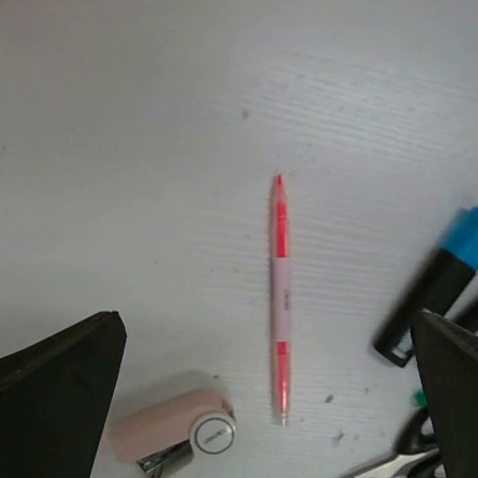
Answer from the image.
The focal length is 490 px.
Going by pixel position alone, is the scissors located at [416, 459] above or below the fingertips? Below.
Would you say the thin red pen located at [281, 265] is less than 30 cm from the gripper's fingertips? Yes.
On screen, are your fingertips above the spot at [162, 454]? Yes.
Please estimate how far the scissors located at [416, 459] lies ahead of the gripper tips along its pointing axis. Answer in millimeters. 19 mm.
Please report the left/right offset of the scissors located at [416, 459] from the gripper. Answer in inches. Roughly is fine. Right: 4 in.
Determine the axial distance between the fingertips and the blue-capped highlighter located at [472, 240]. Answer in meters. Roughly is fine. 0.11 m.
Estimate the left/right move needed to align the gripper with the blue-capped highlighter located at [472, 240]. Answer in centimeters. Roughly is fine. Right: 11 cm.
